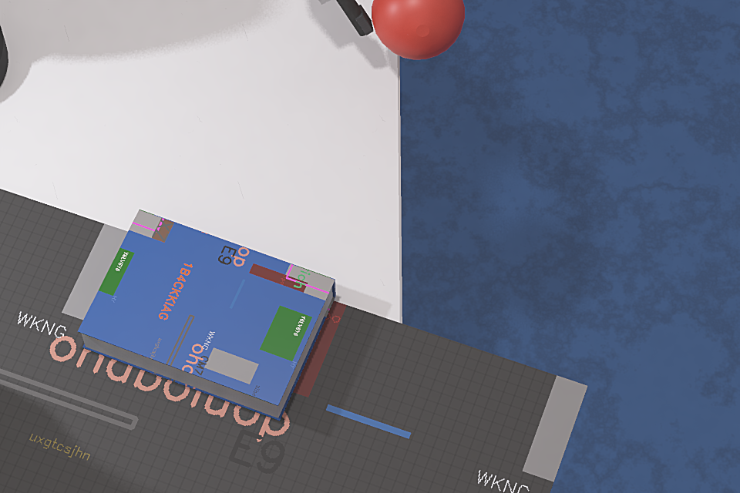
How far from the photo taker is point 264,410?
1.697m

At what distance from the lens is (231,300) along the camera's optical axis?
171.1cm

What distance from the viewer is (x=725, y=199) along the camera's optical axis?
8.788 feet

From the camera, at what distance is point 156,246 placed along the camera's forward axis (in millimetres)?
1734

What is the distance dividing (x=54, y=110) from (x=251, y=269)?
0.812 feet

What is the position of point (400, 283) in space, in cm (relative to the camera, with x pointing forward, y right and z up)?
(175.7, 2.5, -3.1)

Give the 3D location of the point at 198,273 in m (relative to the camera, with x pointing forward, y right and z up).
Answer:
(1.722, -0.139, -0.022)

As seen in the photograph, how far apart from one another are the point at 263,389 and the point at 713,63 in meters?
1.265

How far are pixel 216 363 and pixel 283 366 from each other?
0.053 metres

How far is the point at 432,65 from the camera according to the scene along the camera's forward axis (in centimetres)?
277.0

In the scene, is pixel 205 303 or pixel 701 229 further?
pixel 701 229

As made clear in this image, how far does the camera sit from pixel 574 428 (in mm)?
2540

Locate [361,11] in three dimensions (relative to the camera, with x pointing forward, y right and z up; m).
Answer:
(1.767, -0.007, 0.196)

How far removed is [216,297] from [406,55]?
25.7cm

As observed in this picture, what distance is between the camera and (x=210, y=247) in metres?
1.733

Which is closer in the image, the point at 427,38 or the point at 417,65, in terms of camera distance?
the point at 427,38

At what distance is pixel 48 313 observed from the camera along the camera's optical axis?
1743 mm

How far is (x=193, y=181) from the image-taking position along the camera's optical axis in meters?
1.800

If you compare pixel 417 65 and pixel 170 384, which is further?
pixel 417 65

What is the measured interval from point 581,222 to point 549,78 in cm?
21.2

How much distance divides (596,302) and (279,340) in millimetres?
984
